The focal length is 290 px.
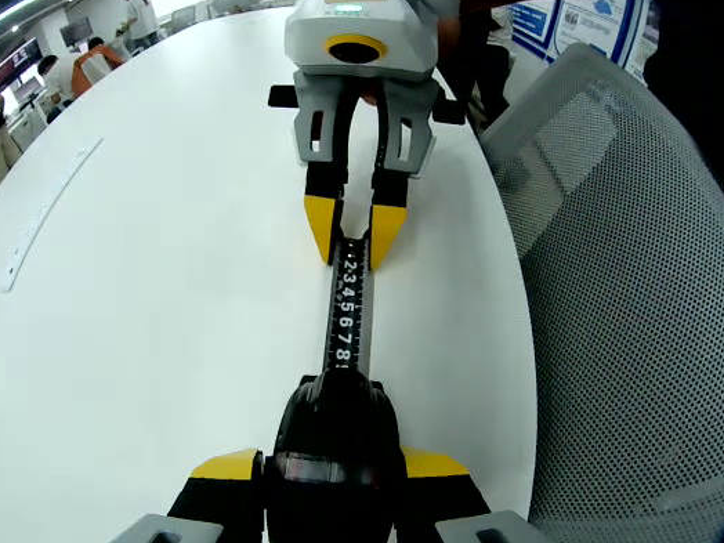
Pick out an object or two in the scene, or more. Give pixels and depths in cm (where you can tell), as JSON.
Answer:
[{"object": "black tape measure case", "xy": [335, 463], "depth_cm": 7.2}, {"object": "grey mesh chair", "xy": [622, 278]}]

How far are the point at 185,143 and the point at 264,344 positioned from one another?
0.28 metres

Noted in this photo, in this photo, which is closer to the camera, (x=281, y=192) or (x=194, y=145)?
(x=281, y=192)

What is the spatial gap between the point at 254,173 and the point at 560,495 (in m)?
0.38

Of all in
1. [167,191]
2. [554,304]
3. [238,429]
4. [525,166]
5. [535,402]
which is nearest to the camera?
[238,429]

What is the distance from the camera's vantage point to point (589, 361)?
164 millimetres

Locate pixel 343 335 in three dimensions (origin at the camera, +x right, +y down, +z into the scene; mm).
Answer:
(-11, 39, 176)

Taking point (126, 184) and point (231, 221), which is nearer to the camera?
point (231, 221)

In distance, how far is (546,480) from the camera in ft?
0.48

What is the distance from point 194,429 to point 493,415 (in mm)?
196

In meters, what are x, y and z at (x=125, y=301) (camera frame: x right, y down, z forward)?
(-0.193, 0.018, 0.182)

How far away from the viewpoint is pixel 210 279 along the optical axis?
19.7 cm

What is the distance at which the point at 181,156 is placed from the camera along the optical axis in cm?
27.6

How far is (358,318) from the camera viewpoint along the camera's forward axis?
0.18 meters

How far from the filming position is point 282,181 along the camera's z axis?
25.3 cm

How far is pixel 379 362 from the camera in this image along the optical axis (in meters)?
0.18

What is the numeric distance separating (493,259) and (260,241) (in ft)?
0.62

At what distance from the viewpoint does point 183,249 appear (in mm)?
210
